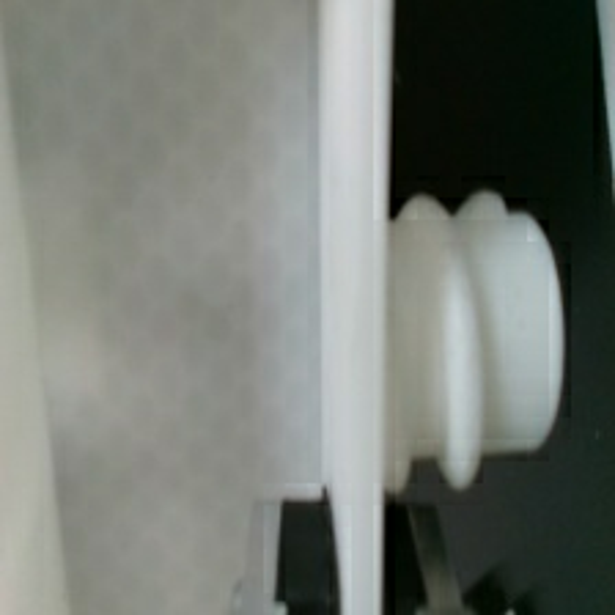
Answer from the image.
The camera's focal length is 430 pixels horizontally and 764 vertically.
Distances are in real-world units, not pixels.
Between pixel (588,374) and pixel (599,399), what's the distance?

0.2 inches

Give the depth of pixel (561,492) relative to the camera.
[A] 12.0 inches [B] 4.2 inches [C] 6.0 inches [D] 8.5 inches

B

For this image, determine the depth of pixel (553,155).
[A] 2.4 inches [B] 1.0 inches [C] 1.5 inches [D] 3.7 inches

D

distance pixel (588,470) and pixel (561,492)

0.3 inches

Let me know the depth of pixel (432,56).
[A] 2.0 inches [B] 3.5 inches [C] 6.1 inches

B

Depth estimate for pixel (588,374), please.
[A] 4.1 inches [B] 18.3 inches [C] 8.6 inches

A

